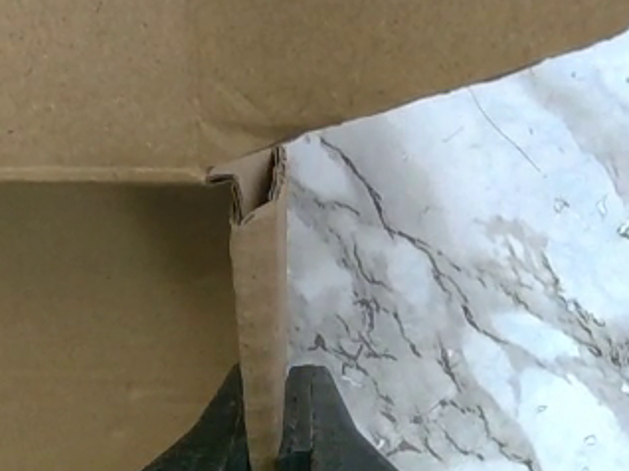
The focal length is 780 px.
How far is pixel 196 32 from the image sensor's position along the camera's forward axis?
83mm

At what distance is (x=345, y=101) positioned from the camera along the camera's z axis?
0.084 meters

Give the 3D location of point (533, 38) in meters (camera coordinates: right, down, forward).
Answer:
(0.023, -0.021, 0.083)

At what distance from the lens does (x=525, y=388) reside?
242mm

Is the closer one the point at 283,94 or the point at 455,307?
the point at 283,94

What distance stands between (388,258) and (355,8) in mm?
164

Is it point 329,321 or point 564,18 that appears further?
point 329,321

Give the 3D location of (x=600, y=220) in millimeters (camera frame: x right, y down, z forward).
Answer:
(90, -5, 247)

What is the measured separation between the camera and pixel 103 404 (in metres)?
0.172

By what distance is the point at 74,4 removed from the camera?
83 millimetres

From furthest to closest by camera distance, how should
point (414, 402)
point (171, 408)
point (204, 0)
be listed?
point (414, 402) > point (171, 408) > point (204, 0)

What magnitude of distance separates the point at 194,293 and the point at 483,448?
11.9 centimetres

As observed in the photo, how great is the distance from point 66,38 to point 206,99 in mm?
16

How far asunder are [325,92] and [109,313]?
0.336ft

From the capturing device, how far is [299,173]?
0.243m

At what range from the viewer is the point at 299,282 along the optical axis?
0.790 feet

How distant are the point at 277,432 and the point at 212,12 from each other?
0.175ft

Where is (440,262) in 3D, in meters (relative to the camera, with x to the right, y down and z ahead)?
(0.039, 0.008, 0.243)

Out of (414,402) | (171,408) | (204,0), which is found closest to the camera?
(204,0)

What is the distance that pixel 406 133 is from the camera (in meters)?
0.246

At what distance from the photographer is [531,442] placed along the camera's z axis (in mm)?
241

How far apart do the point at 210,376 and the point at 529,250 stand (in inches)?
4.77

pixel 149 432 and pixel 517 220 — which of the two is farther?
pixel 517 220
